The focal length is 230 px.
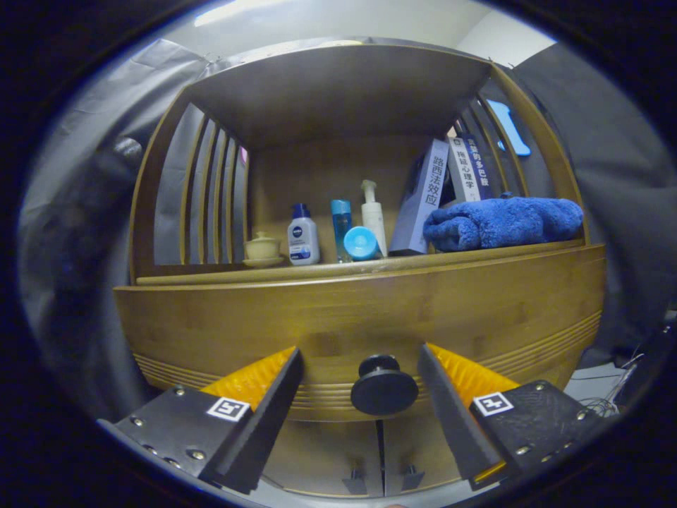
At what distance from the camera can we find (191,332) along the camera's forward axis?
173 millimetres

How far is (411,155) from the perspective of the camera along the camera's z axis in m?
0.532

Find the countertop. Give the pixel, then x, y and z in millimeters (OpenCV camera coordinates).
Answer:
[342,271], at (3, 16, 174)

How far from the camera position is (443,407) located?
7.7 centimetres

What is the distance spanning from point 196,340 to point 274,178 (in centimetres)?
50.3

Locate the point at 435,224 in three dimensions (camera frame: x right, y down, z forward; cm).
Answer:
(13.8, -5.0, 30.9)

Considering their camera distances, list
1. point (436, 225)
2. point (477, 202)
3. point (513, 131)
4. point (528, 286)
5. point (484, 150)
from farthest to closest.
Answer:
point (513, 131) > point (484, 150) > point (436, 225) > point (477, 202) > point (528, 286)

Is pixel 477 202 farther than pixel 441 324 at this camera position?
Yes

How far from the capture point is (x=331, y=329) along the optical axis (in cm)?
16.0

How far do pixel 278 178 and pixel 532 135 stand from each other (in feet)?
3.159

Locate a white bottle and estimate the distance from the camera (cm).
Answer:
(302, 236), 45.4 cm

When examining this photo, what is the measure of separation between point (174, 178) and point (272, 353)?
27.94 inches

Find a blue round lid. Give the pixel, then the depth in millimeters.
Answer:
(362, 243), 214 millimeters

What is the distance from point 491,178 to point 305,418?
0.493m

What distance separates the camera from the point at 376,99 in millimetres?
378

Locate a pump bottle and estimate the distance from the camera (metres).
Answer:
[372,214], 0.468 metres

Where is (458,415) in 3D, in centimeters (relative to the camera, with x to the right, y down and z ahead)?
(4.5, 7.3, 5.9)

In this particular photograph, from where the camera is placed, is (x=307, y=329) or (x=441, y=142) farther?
(x=441, y=142)

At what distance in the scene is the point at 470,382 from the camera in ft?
0.271

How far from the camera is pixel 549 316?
0.460 ft

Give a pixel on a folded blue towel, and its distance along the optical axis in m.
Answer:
(503, 222), 0.169 m

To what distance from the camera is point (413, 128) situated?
496mm

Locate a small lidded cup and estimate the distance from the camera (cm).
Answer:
(262, 249), 44.8 cm
